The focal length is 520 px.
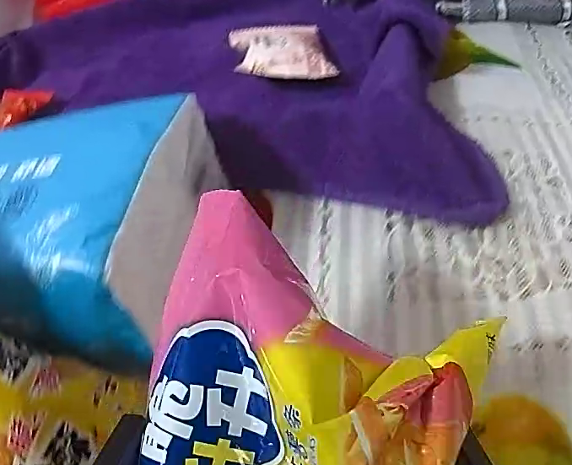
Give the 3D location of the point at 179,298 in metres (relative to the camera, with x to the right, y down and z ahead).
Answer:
(-0.023, 0.014, 0.111)

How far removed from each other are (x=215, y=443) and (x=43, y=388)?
7.5 cm

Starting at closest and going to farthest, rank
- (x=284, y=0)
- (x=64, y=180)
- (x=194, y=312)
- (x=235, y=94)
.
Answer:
(x=194, y=312)
(x=64, y=180)
(x=235, y=94)
(x=284, y=0)

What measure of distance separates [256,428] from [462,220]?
0.413 feet

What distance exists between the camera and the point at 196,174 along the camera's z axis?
0.193 metres

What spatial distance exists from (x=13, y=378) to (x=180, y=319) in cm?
6.6

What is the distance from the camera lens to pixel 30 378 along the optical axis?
13.5 centimetres

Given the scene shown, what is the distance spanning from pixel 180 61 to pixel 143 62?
3.4cm

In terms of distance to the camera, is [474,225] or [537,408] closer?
[537,408]

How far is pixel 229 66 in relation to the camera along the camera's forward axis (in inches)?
12.17

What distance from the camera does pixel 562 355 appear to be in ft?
0.471

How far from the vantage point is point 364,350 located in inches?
3.70

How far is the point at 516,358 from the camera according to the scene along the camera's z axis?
5.81 inches

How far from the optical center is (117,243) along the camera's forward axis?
14.5cm

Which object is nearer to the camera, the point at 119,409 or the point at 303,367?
the point at 303,367

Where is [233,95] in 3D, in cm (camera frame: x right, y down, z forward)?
(-2.9, -7.6, 28.2)

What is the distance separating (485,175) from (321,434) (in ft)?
0.474

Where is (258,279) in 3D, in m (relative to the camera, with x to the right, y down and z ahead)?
(-0.005, 0.009, 0.103)

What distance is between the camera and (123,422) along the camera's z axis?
10.5 cm

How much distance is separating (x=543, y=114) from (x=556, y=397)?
0.480 feet

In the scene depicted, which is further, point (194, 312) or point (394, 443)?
point (194, 312)

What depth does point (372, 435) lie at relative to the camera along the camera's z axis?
0.078m

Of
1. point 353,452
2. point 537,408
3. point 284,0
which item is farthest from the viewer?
point 284,0
